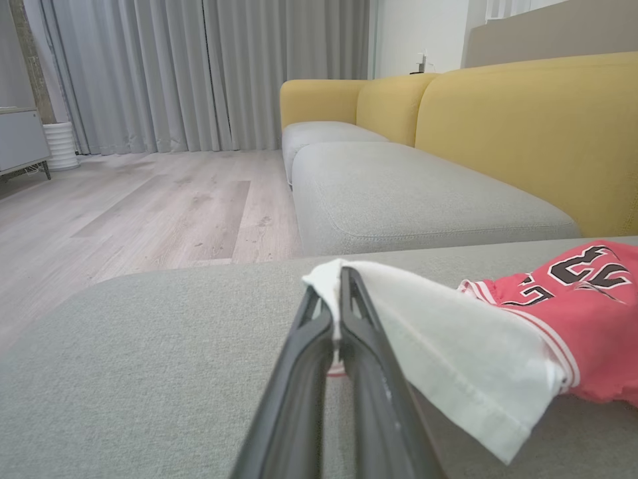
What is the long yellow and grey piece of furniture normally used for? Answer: Sitting or lounging on
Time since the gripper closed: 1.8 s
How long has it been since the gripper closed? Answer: 1.8 s
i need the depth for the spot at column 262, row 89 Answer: I'd say 3.36 metres.
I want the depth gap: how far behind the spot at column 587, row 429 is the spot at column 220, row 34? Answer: It's 2.96 metres deeper.
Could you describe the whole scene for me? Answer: This is a living room with a pale wood-look floor, grey curtains and a sofa with a yellow back and grey seats. In the foreground, a dark two-fingered gripper pinches white fabric beside a red garment with black and white lettering, all on a grey upholstered surface. Part of a low cabinet and a white ribbed pot can be seen on the left.
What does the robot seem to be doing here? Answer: It seems to be gripping a piece of white and red clothing on a grey cushioned surface.
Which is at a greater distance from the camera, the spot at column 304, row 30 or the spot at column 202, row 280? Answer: The spot at column 304, row 30 is the farther one.
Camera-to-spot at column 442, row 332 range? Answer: 0.11 metres, roughly.
